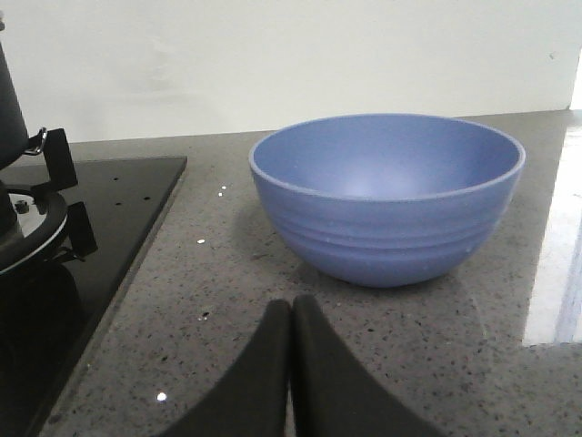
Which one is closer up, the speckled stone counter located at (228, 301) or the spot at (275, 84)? the speckled stone counter located at (228, 301)
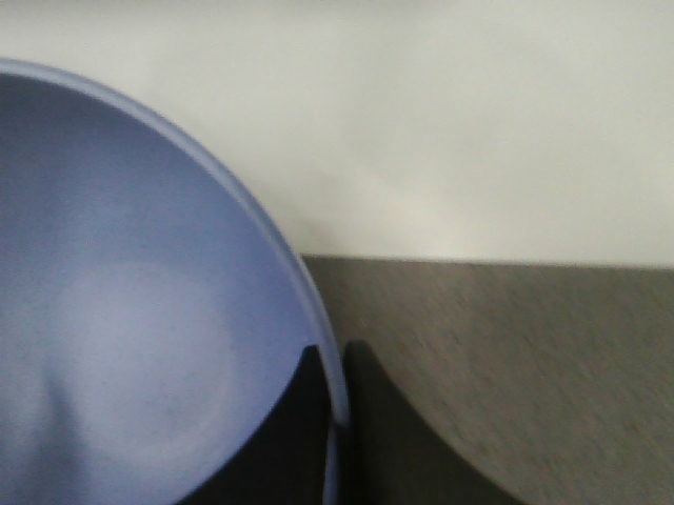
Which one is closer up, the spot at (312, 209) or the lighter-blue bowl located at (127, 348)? the lighter-blue bowl located at (127, 348)
